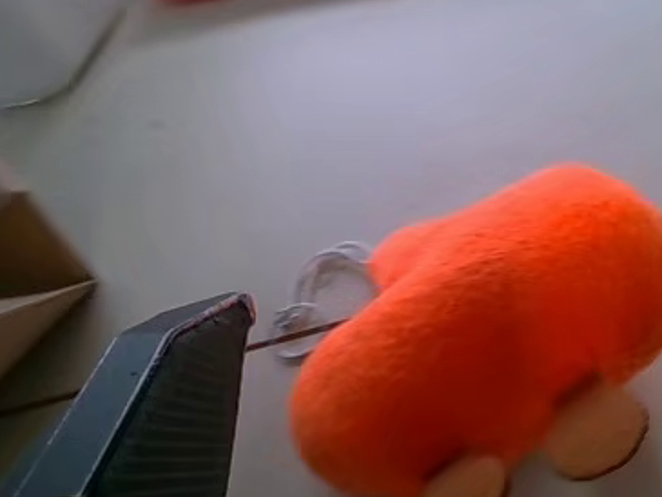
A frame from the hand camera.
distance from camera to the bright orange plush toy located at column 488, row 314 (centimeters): 14.5
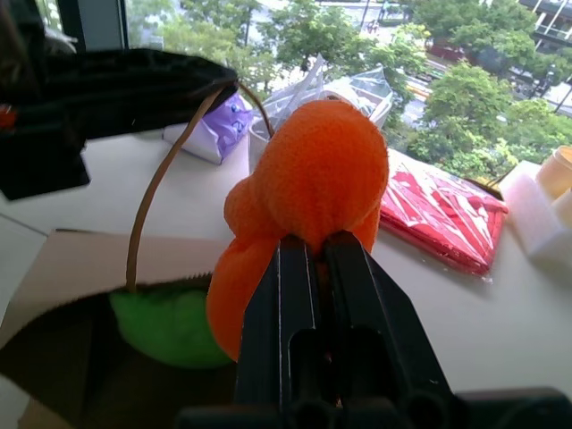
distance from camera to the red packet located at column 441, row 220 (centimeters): 47.6
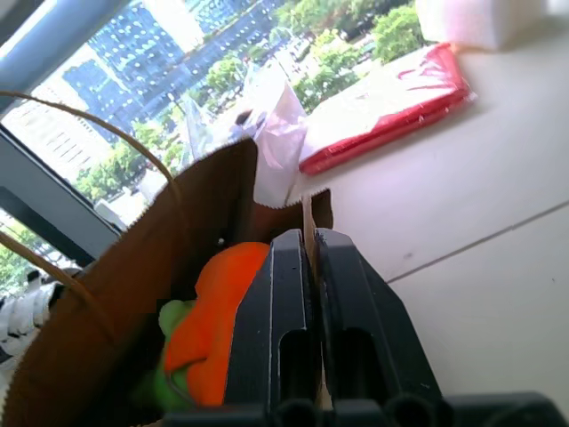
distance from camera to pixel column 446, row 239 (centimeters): 28.1
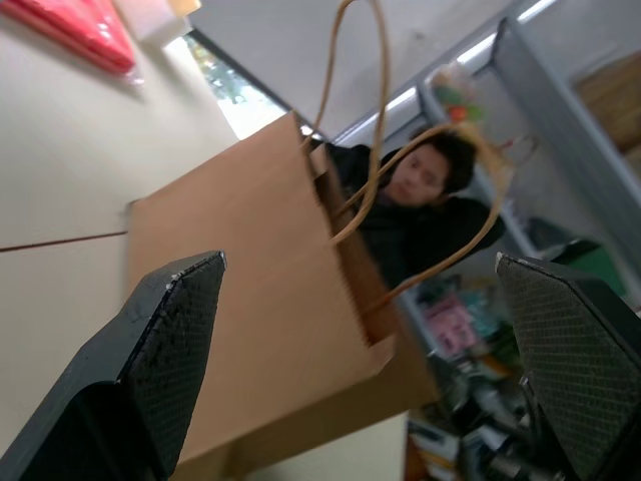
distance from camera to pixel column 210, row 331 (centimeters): 9.3
